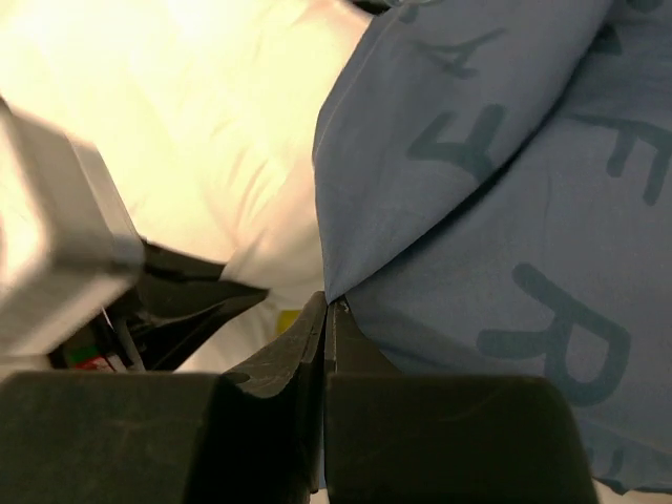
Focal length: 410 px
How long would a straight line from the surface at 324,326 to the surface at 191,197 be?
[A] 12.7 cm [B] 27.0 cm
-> B
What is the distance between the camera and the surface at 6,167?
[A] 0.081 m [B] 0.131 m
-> A
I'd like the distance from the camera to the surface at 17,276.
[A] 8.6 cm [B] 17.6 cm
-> A
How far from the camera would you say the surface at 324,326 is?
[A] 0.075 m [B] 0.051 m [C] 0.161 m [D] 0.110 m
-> D
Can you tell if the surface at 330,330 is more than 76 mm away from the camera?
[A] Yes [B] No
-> A
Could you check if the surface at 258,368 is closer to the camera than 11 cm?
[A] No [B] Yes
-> B
